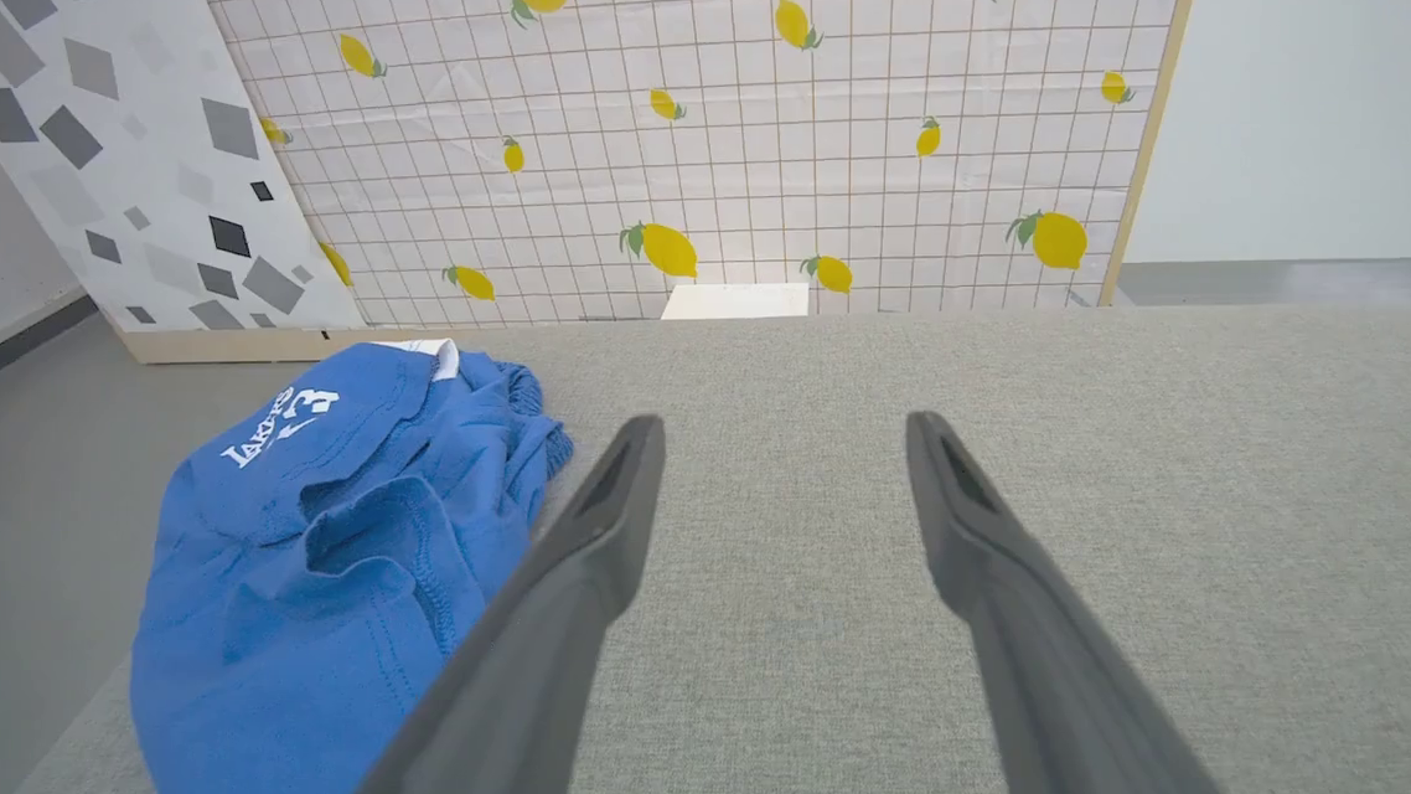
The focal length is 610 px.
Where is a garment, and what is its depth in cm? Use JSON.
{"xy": [349, 515], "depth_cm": 23.4}
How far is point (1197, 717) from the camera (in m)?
0.200
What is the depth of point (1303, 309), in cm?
42.0
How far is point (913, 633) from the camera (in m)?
0.234
